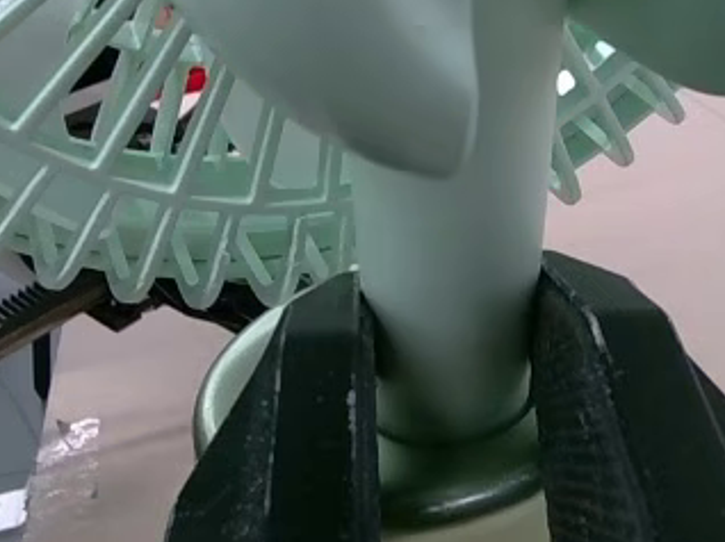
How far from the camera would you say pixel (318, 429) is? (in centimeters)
Around 6.7 cm.

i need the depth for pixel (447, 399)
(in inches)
Around 3.6 in.

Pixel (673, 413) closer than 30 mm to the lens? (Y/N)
N.

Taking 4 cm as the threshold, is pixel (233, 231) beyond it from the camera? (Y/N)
Y.

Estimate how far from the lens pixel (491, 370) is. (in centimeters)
Around 9.1 cm.

